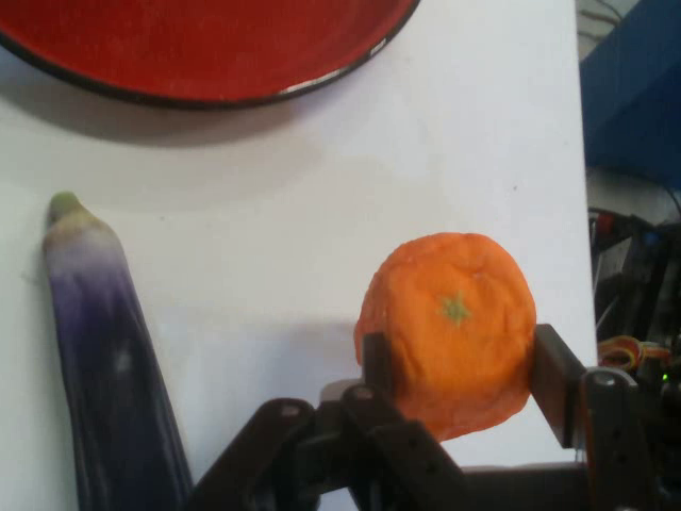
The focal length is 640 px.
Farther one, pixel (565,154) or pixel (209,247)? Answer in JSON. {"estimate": "pixel (565,154)"}
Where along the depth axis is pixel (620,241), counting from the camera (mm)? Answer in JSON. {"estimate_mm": 656}
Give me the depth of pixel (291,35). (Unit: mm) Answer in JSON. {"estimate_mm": 324}
